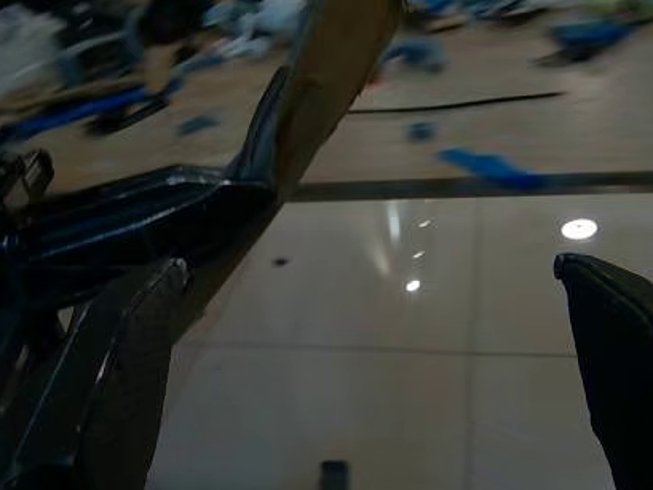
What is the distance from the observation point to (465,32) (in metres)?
0.57

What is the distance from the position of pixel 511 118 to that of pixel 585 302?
0.35m

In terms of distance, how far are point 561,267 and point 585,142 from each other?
1.016 feet

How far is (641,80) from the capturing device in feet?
1.44

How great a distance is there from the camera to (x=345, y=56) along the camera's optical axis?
161 millimetres

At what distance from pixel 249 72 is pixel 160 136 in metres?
0.13

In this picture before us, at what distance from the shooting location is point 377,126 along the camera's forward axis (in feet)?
1.50

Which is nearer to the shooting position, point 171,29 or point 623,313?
point 623,313

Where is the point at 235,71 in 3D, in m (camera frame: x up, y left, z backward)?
(0.167, 0.088, -0.614)

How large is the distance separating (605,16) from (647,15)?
0.106 feet

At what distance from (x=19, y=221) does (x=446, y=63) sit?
17.02 inches

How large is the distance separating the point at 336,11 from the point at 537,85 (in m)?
0.34

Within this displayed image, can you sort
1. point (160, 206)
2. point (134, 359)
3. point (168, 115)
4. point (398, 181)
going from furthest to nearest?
point (168, 115) > point (398, 181) > point (160, 206) > point (134, 359)

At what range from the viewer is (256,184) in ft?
0.51

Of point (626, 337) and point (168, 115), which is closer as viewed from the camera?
point (626, 337)

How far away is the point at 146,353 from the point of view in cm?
9.1

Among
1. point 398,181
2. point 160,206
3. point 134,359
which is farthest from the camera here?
point 398,181

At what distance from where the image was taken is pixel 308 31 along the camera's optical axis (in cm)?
15.8

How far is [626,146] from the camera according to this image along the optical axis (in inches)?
14.89

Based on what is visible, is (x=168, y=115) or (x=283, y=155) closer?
(x=283, y=155)

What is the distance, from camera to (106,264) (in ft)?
0.51

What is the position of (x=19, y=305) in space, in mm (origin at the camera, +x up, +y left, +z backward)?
(-14, 72, -155)

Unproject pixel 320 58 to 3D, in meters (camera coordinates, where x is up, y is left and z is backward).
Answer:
(0.046, 0.002, -0.159)
